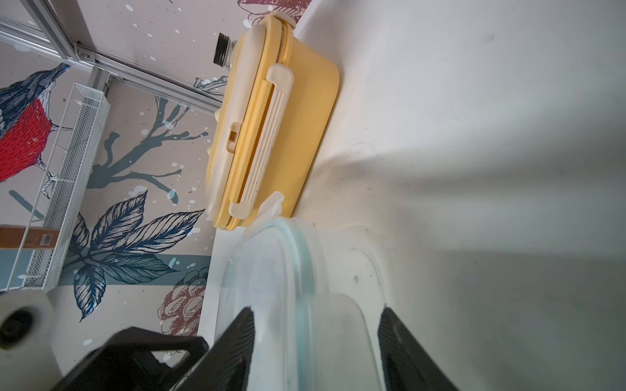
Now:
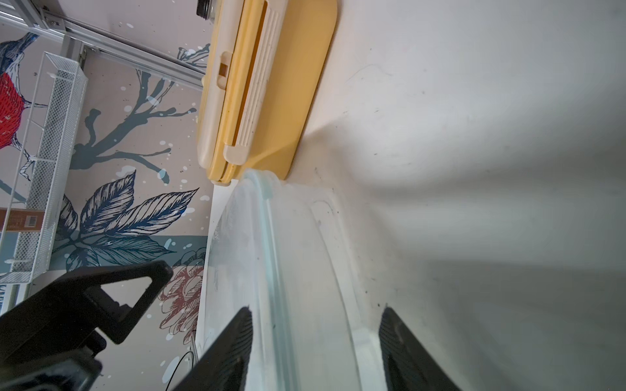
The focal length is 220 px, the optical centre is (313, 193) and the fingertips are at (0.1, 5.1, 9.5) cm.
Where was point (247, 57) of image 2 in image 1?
[254, 130]
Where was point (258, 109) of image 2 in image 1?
[262, 172]
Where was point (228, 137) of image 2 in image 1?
[234, 195]
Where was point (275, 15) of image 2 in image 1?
[281, 95]
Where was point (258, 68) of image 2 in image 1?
[264, 138]
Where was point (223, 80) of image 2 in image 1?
[232, 144]
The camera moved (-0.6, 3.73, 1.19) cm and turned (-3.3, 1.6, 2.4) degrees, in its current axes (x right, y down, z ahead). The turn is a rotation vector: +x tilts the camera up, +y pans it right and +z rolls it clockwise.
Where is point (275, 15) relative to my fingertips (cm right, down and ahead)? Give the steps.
Same point in image 1: (281, 95)
Lens distortion: small
With the camera's turn undone = (281, 95) rotated by (3.3, -1.6, -2.4) degrees = (269, 81)
Disparity in y = 81 − 15 = 66 px
Pixels from centre = 81 − 193 = -112 px
Depth = (focal length × move down − pixels from centre × move ahead) ÷ disparity = (220 × 3.73 − (-112) × 1.19) ÷ 66 = (820.6 − (-133.28)) ÷ 66 = 953.88 ÷ 66 = 14.5 cm
Right of the camera ≈ -2.6 cm
Down from the camera ≈ -11.0 cm
Offset = (right, down, depth) − fingertips = (-2.6, -11.0, 14.5) − (0.1, 5.1, 9.5) = (-2.7, -16.1, 5.0) cm
Is that point where the fingertips would close? no
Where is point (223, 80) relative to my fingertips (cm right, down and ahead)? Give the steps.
Same point in image 1: (232, 144)
Lens distortion: small
With the camera's turn undone = (232, 144) rotated by (3.3, -1.6, -2.4) degrees = (221, 134)
Disparity in y = 134 − 80 = 54 px
Pixels from centre = 134 − 193 = -59 px
Depth = (focal length × move down − pixels from centre × move ahead) ÷ disparity = (220 × 3.73 − (-59) × 1.19) ÷ 54 = (820.6 − (-70.21)) ÷ 54 = 890.81 ÷ 54 = 16.5 cm
Right of the camera ≈ -6.8 cm
Down from the camera ≈ -7.9 cm
Offset = (right, down, depth) − fingertips = (-6.8, -7.9, 16.5) − (0.1, 5.1, 9.5) = (-6.9, -13.0, 7.0) cm
Is that point where the fingertips would close? no
